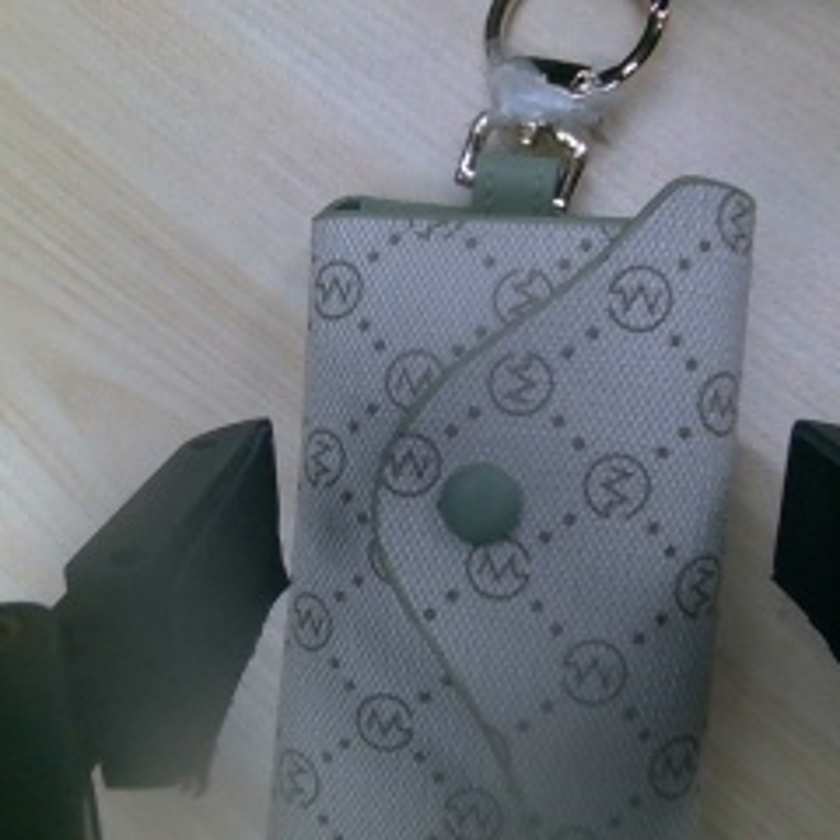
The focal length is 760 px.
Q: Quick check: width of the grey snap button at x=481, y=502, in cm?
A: about 1.0 cm
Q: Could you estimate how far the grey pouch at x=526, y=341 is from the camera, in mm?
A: about 98 mm
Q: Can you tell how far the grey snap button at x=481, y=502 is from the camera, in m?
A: about 0.098 m
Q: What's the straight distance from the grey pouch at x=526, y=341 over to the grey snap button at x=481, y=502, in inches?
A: about 0.8 in
